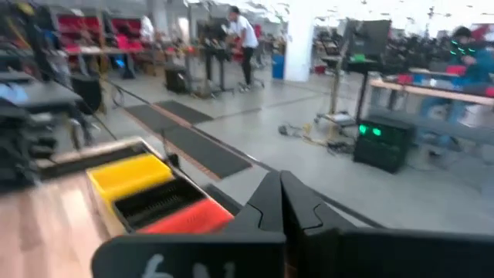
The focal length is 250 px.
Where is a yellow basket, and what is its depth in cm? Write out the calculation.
Position in the image: (137, 171)
Edges: (97, 192), (158, 159)
Apparent span = sqrt((158 - 97)^2 + (192 - 159)^2) = 69 px
Real span ≈ 16.7 cm
Depth = focal length * real span / apparent span = 250 * 16.7 / 69 = 60.5 cm
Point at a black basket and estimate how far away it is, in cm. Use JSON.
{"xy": [143, 208], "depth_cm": 55.2}
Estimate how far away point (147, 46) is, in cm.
483.2
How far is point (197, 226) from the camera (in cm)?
45.0
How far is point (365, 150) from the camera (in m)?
2.602
